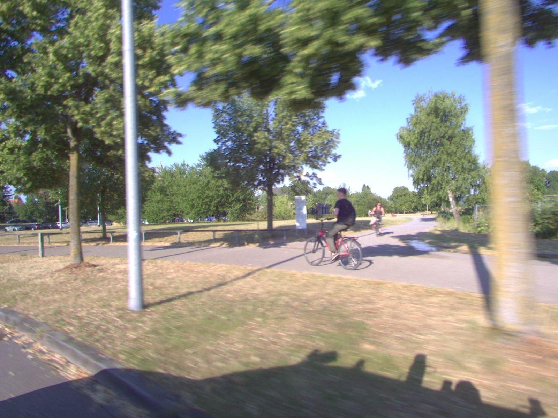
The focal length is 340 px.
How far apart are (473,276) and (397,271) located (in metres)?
1.53

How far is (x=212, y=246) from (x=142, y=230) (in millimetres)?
9475

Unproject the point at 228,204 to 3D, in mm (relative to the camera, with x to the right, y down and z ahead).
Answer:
(-6722, -562, 46108)

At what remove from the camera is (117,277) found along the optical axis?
8.30 m

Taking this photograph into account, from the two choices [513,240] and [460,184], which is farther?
[460,184]

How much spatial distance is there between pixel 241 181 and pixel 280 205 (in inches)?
2059

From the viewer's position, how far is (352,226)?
25.7 ft

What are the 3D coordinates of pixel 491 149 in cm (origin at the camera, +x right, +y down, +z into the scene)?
(208, -56, 326)

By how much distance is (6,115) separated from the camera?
775 centimetres

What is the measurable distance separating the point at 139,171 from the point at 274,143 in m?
9.16

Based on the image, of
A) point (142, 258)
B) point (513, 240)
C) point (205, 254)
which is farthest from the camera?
point (205, 254)

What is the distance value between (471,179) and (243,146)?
2287cm

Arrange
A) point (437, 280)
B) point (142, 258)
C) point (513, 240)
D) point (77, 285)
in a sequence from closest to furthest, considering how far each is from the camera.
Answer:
point (513, 240) < point (142, 258) < point (437, 280) < point (77, 285)

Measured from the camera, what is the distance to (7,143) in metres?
14.4

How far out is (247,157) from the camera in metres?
16.5

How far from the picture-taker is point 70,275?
28.5 ft

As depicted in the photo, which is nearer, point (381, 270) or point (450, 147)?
point (381, 270)

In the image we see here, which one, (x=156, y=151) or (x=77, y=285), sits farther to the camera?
(x=156, y=151)

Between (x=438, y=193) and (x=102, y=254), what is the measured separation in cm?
2697

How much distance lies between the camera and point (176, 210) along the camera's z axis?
190 feet

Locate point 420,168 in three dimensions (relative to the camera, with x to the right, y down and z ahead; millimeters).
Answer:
(12109, -3345, 28713)

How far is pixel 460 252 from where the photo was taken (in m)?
10.1

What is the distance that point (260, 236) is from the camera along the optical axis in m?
16.5
